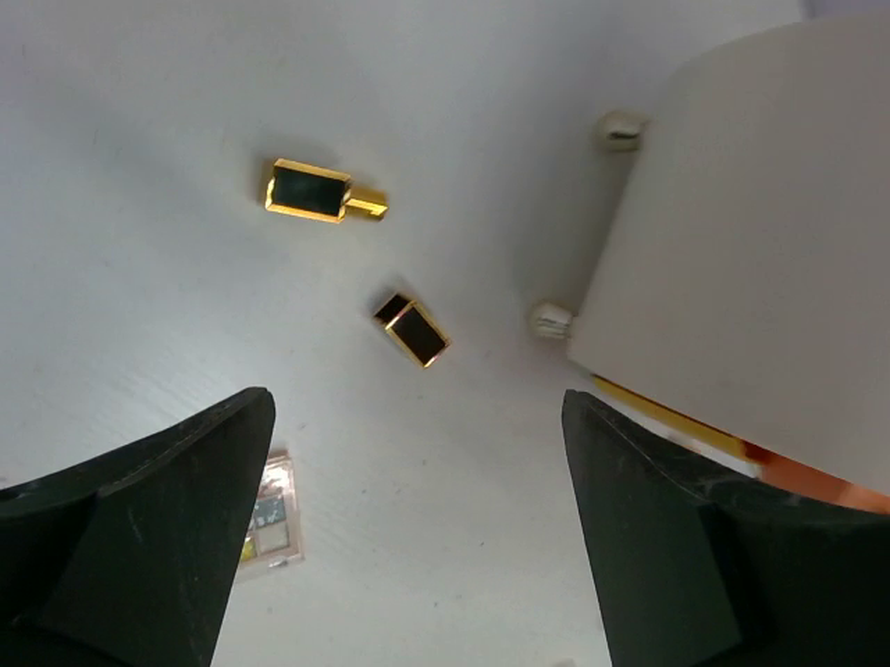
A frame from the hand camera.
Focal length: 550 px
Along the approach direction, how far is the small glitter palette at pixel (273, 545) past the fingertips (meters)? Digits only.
0.027
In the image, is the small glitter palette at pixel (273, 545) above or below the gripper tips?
below
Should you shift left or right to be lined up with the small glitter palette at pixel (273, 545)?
left
